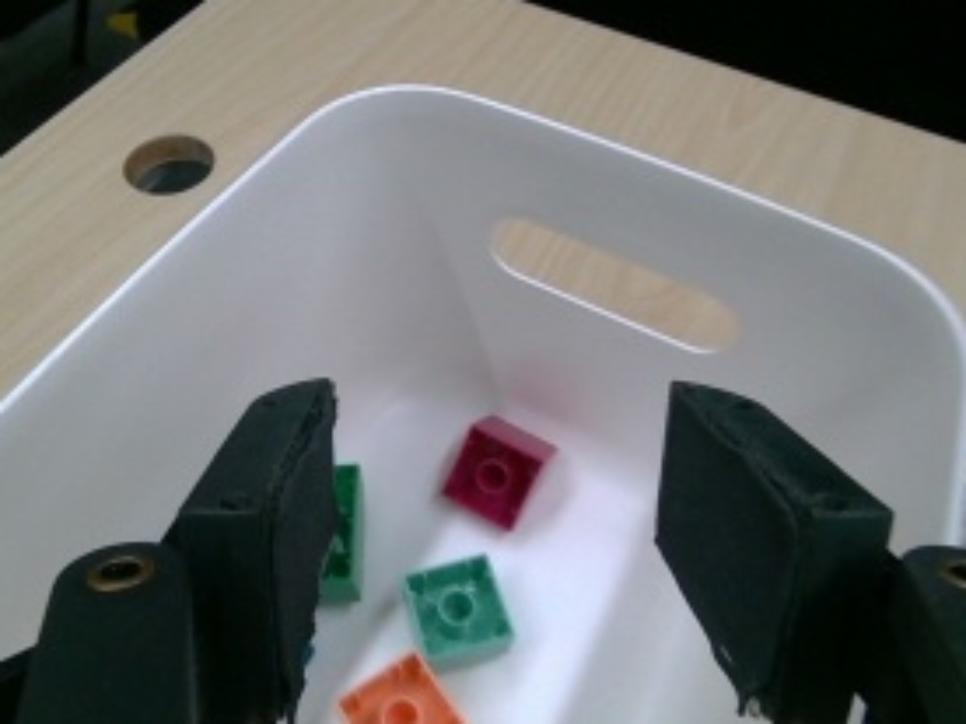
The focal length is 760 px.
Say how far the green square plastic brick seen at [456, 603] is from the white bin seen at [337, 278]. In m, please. 0.120 m
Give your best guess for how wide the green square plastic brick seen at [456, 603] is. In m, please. 0.032 m
